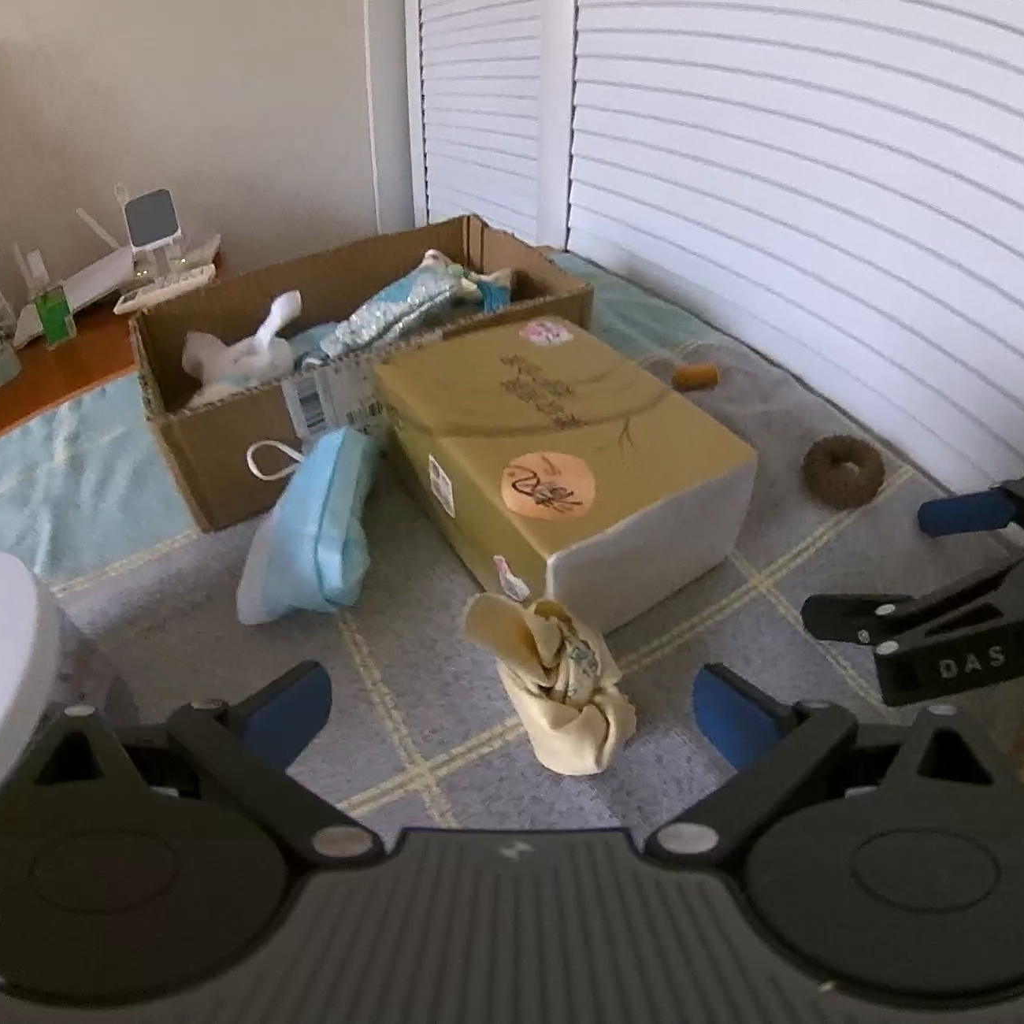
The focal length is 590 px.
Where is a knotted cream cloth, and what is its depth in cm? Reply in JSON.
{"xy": [569, 692], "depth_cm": 16.6}
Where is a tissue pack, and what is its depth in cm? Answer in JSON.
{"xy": [569, 464], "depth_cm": 18.8}
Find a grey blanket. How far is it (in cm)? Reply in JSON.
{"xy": [820, 566], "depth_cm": 23.3}
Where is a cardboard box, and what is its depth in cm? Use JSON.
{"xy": [222, 481], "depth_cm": 23.4}
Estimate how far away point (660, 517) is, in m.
0.18
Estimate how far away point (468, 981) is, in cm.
4.0
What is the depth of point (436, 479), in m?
0.22
